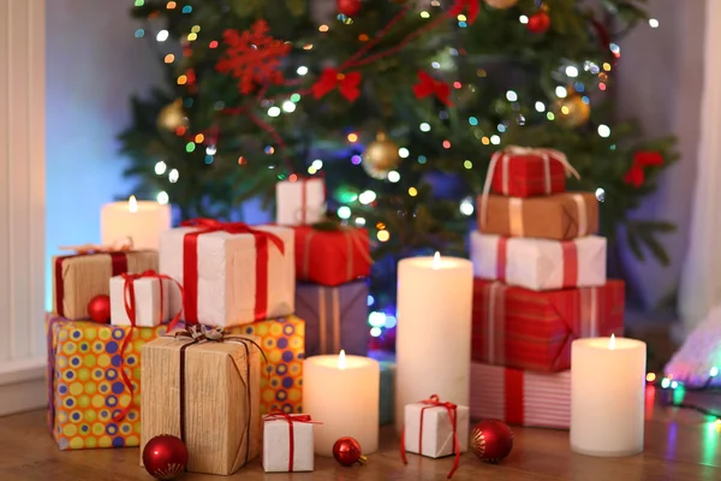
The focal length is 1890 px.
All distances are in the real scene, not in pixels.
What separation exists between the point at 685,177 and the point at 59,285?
8.85 ft

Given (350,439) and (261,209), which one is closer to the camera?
(350,439)

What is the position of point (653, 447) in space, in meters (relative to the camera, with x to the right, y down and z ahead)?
(0.63, 0.44, 4.05)

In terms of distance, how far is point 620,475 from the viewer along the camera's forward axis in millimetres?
3738

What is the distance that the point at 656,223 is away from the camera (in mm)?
5531

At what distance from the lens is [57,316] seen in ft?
13.4

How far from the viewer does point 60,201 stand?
18.2 feet

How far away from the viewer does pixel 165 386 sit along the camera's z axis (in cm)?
365

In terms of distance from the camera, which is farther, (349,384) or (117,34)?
(117,34)

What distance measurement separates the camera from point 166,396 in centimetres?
365

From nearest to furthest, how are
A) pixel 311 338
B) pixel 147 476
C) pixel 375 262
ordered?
pixel 147 476, pixel 311 338, pixel 375 262

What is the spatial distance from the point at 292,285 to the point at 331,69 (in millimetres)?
917

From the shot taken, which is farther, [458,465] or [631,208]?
[631,208]

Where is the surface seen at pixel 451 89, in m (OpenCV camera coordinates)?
(0.24, -0.41, 5.10)

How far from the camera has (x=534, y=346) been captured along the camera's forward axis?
4.27 metres

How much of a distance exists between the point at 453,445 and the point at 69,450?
80cm

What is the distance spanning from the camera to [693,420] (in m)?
4.42

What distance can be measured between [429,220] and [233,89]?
86cm

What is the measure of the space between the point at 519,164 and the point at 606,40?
3.67 ft

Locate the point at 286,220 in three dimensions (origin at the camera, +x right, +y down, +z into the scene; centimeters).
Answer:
(-18, -5, 450)

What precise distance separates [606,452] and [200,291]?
91cm

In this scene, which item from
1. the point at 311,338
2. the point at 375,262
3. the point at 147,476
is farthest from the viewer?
the point at 375,262

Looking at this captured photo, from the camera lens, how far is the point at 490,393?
4390 mm
